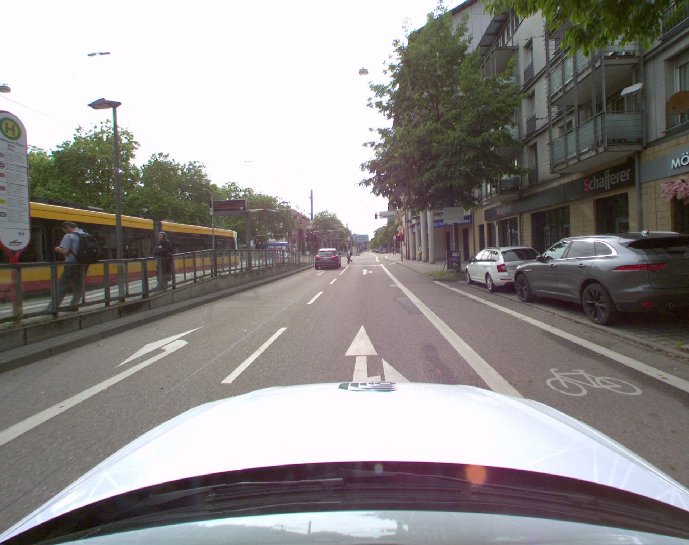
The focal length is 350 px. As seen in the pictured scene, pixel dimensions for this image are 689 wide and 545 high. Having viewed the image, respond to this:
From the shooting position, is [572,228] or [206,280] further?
[572,228]

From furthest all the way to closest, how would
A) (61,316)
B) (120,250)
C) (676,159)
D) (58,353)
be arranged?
(676,159) > (120,250) > (61,316) > (58,353)

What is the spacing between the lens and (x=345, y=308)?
900cm

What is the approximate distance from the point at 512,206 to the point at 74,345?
2085cm

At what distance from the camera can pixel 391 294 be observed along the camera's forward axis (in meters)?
11.5

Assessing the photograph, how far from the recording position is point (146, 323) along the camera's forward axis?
25.0ft

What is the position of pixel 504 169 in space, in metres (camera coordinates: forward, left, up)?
(17.22, -8.27, 5.25)

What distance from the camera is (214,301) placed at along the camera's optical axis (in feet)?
35.7

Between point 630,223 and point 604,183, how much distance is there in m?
1.88

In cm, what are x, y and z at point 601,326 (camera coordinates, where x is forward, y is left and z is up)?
(611, -464, -96)

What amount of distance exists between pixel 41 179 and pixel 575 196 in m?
64.0

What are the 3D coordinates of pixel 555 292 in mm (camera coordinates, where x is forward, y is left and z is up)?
(7585, -4732, -444)

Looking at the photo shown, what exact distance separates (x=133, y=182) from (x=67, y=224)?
194ft

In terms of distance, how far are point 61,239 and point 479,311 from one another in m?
8.50

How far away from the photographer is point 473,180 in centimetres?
1763

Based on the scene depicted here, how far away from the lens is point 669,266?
5.32 m

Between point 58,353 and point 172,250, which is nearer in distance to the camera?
point 58,353

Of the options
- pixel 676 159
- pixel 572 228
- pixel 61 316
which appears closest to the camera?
pixel 61 316

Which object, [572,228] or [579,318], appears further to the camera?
[572,228]

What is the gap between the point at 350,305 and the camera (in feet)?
31.7

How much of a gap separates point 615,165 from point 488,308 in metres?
8.16

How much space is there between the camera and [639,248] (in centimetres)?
561

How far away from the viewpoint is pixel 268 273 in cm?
1865
